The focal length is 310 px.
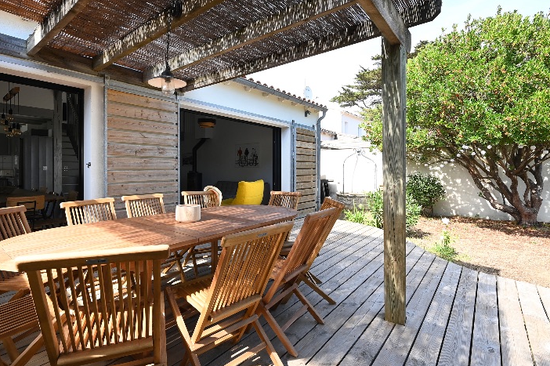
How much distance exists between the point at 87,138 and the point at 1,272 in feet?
7.03

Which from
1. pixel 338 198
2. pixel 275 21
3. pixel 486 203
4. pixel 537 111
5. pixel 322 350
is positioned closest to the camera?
pixel 322 350

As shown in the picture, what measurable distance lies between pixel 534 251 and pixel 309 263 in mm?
5230

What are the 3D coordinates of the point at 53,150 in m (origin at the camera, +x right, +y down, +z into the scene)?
(-5.50, -0.80, 7.36)

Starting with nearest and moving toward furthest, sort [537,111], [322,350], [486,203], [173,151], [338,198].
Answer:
[322,350] → [173,151] → [537,111] → [486,203] → [338,198]

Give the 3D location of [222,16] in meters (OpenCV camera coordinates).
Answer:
(-0.48, -1.50, 2.70)

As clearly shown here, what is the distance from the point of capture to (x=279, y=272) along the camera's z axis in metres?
2.00

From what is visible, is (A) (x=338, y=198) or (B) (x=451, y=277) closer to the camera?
(B) (x=451, y=277)

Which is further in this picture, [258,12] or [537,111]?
[537,111]

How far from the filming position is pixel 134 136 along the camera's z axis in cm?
398

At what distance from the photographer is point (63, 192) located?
7.31 meters

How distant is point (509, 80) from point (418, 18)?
4890 millimetres

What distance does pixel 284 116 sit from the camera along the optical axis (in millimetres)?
7014

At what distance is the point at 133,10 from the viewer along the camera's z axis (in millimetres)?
2504

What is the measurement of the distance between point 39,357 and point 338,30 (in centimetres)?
344

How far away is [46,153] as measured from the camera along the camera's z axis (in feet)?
26.1

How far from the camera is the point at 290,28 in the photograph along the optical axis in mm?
2635

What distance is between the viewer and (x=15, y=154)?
901 centimetres

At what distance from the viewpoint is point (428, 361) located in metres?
2.03

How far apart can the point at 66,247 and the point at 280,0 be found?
231cm

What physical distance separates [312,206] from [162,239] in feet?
20.6

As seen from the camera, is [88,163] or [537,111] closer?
[88,163]

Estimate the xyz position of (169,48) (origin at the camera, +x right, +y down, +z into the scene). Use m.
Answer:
(-1.19, -1.52, 3.36)
